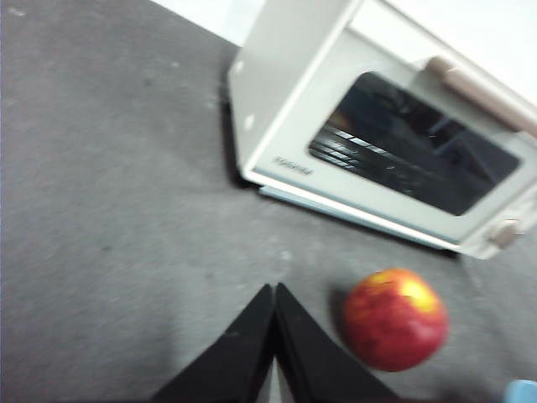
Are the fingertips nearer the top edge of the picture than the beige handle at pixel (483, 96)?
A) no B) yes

A

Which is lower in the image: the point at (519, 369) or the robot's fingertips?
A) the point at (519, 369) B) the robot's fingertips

A

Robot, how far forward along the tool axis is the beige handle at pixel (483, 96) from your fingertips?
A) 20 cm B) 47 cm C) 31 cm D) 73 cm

A

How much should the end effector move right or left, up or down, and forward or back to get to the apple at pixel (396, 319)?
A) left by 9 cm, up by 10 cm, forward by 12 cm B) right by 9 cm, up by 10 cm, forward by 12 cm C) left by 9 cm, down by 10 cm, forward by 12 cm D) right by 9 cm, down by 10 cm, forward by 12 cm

D

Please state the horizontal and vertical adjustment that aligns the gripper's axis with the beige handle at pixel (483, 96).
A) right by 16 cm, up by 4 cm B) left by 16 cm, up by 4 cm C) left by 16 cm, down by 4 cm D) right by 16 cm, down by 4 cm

A

